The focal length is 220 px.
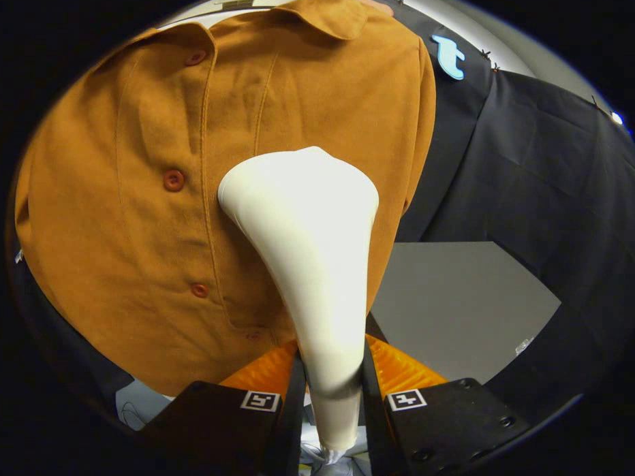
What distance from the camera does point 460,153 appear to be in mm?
789

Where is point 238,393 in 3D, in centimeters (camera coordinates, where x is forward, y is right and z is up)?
(6.3, -3.3, -7.0)

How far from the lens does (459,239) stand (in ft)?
3.125

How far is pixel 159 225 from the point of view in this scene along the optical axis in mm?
126

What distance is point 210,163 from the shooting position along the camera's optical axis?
0.392 ft

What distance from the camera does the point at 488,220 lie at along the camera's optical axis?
2.727 ft

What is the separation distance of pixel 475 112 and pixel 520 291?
0.919 metres

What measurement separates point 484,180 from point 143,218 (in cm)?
115.9

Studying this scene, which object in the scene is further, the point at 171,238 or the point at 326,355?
the point at 171,238

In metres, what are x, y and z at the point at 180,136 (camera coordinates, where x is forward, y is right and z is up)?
(0.104, -0.086, 0.072)

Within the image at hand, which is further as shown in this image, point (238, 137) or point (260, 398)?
point (238, 137)

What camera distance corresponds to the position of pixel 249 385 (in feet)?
0.252

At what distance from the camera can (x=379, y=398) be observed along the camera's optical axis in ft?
0.216

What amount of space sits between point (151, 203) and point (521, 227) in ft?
3.822

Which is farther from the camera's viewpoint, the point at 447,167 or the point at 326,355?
the point at 447,167

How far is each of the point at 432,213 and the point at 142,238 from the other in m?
1.073

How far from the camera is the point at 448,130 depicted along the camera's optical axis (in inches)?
27.16
